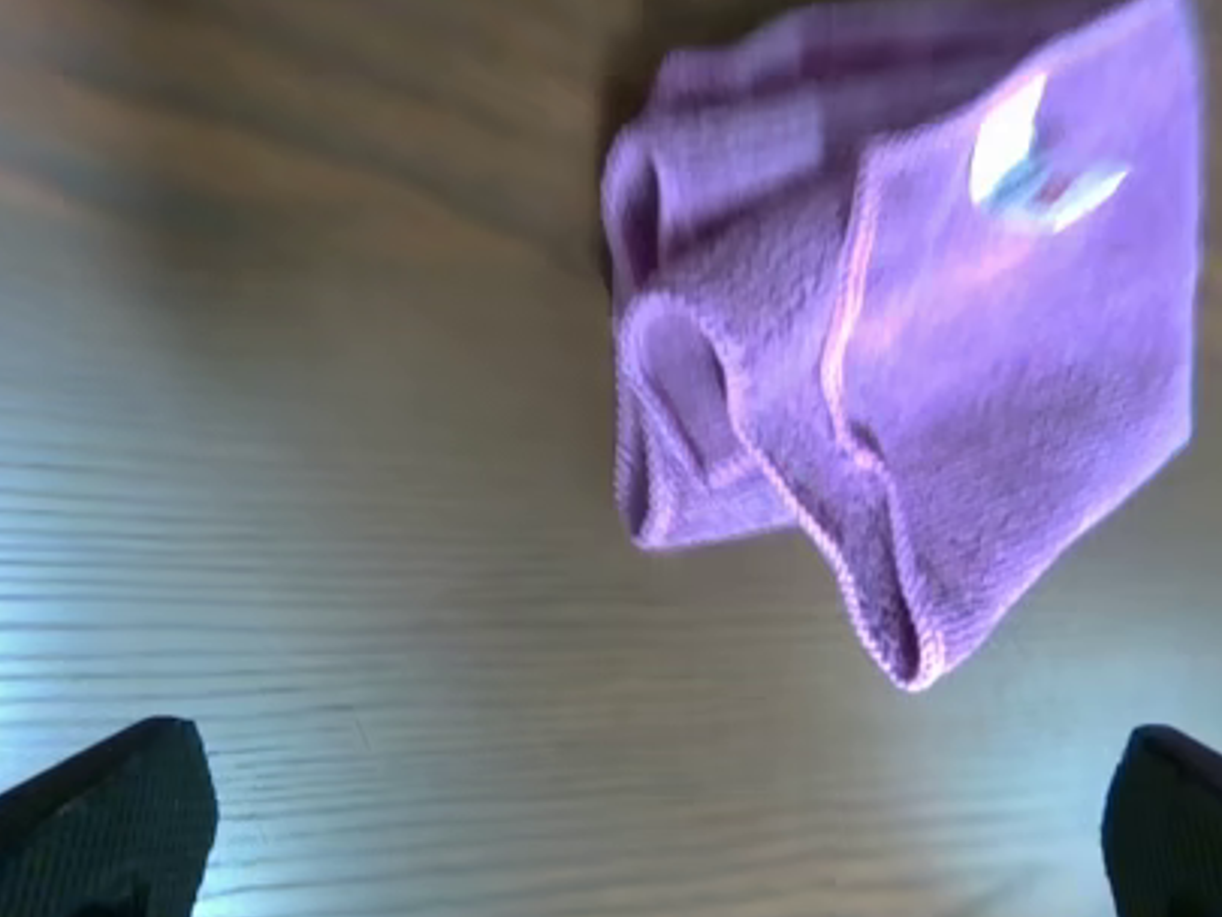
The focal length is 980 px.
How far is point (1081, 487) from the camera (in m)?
0.229
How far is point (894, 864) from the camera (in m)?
0.302
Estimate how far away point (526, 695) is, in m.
0.230
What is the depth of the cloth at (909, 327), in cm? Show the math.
Physical size ≈ 15.7 cm
Opposite edges: (895, 1), (925, 685)
Size in the image = √((925 - 895)² + (685 - 1)²) = 685 px
Distance from the camera = focal length × physical size / size in the image = 980 × 15.7 / 685 = 22.5 cm
